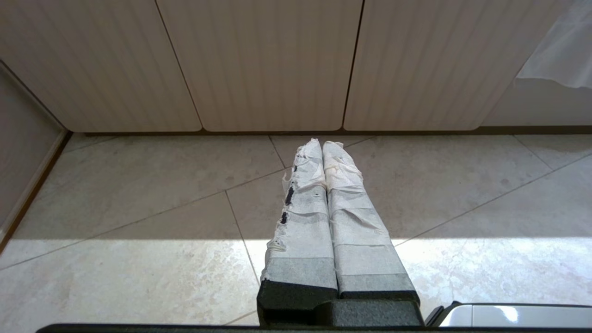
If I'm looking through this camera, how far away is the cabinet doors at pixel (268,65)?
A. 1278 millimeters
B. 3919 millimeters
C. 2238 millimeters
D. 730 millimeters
D. 730 millimeters
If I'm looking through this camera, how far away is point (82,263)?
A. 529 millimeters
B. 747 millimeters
B. 747 millimeters
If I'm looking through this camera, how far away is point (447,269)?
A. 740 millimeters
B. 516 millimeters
A. 740 millimeters
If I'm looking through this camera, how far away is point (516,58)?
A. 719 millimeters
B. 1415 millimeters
A. 719 millimeters
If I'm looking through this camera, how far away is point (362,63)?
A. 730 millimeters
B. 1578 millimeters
A. 730 millimeters
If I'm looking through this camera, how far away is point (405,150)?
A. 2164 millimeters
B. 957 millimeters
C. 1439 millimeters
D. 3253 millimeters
B. 957 millimeters
